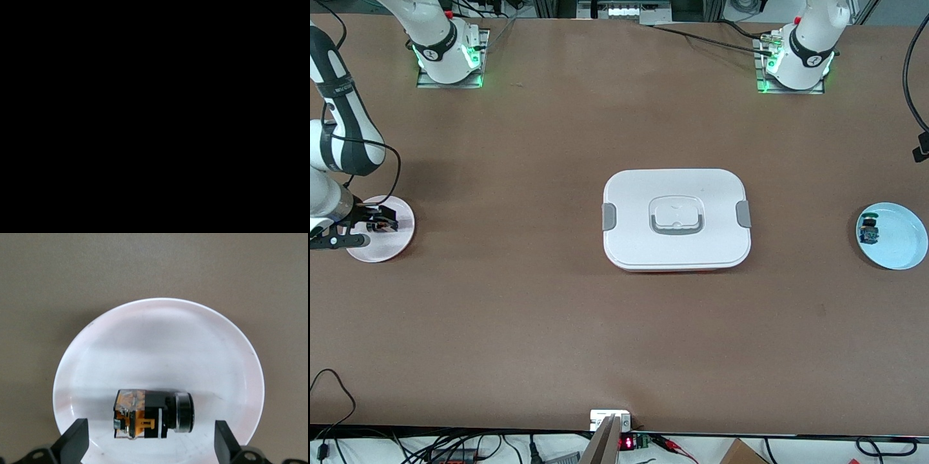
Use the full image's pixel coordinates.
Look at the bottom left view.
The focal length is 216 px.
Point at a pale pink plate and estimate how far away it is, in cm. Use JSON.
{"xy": [155, 336], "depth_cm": 18.9}
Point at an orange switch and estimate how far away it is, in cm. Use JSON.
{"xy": [152, 414], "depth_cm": 17.5}
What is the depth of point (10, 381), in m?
0.19
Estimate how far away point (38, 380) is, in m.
0.19
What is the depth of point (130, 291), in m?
0.18
